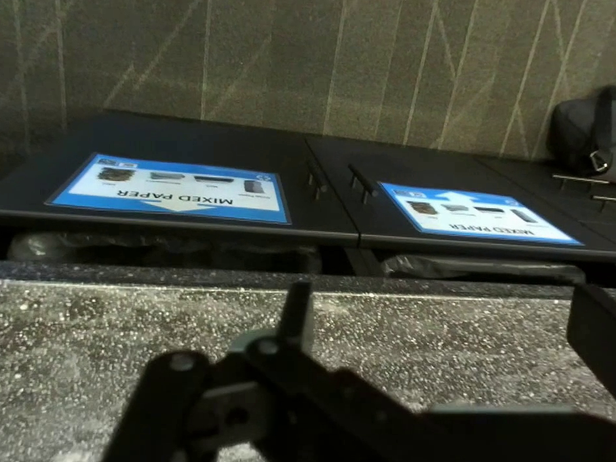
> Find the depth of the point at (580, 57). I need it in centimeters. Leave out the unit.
124.2
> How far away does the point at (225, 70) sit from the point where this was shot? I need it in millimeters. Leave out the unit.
1173
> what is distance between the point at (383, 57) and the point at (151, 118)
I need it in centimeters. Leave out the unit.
57.5
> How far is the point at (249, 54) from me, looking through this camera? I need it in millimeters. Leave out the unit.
1162
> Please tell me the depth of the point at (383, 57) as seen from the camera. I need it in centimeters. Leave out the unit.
119.6
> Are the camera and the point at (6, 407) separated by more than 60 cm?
nope
